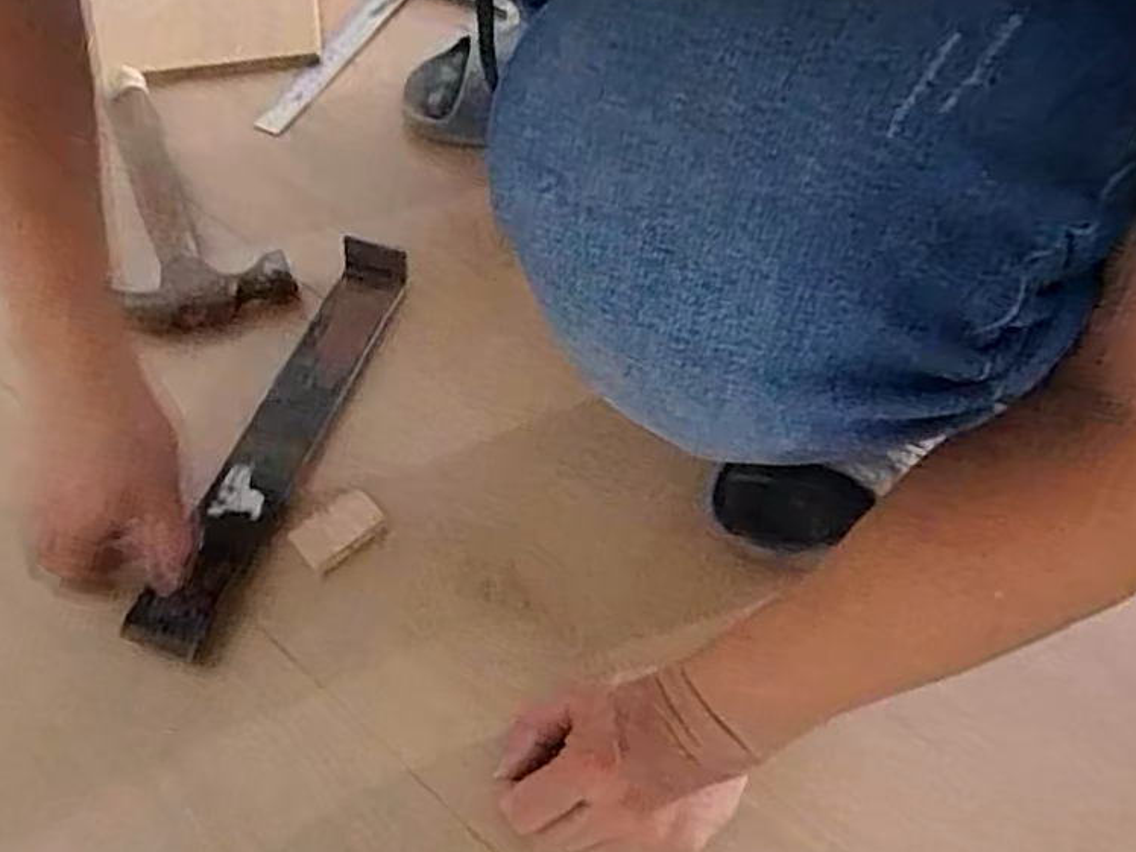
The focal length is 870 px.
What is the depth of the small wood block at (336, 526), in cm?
54.3
